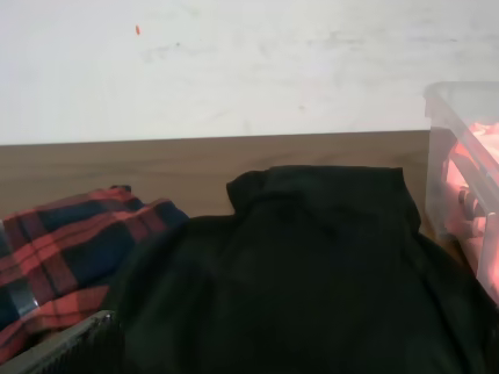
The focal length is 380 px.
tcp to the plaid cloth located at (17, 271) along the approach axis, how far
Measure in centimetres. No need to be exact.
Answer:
15 cm
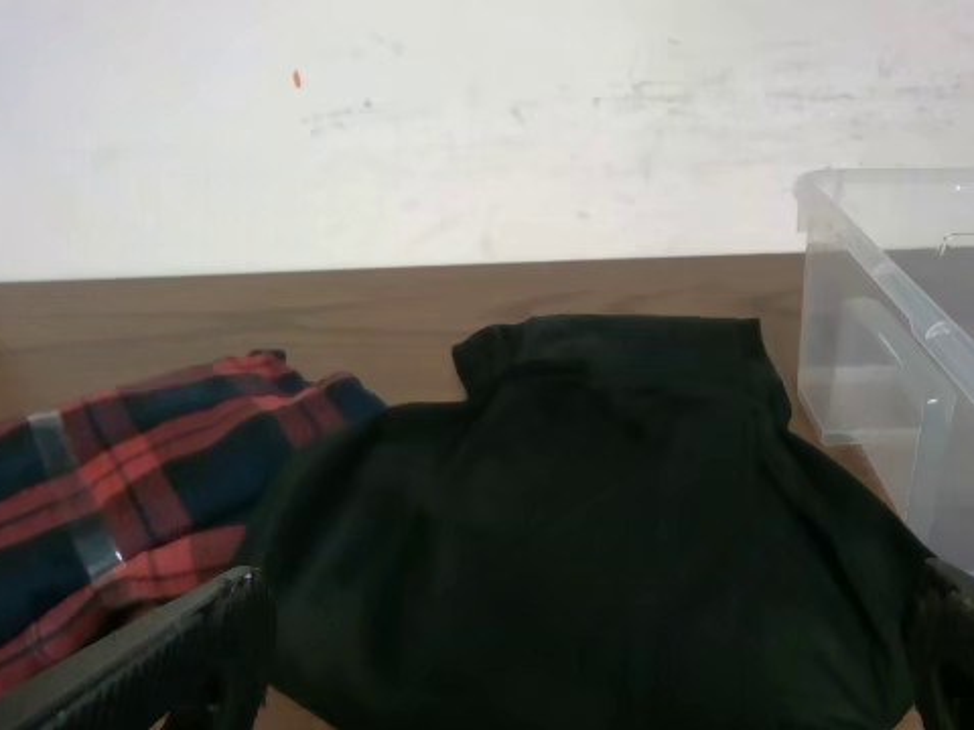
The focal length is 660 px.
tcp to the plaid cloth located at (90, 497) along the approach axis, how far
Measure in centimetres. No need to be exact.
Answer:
15 cm
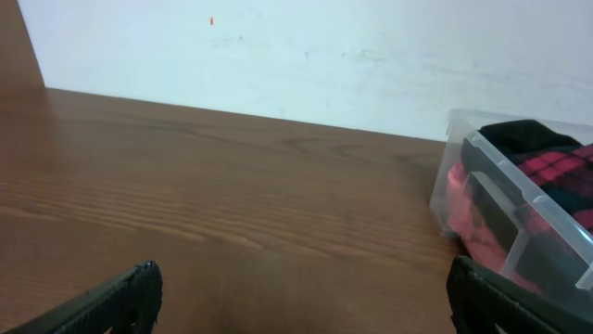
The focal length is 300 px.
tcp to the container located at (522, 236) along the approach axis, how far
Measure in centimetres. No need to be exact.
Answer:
12 cm
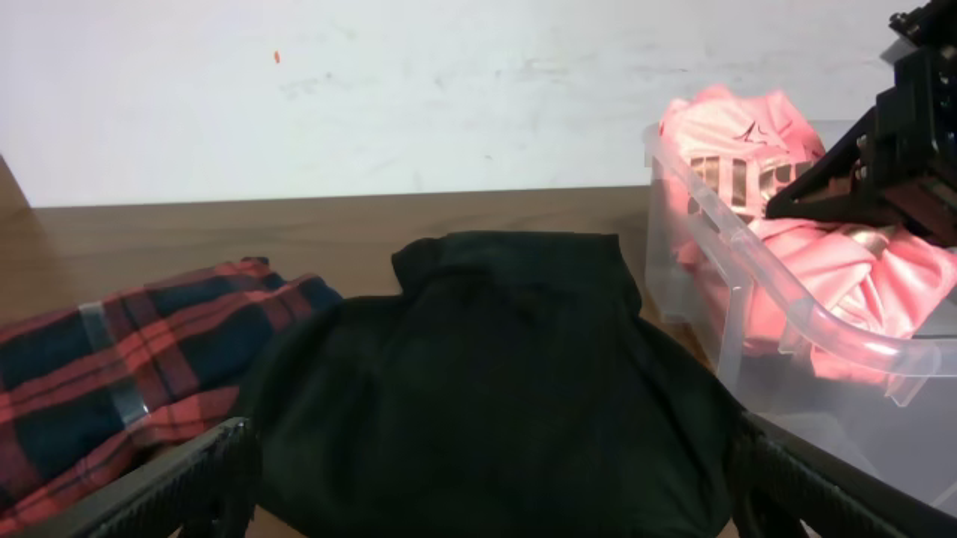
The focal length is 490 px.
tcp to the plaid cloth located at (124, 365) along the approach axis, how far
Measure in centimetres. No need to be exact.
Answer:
15 cm
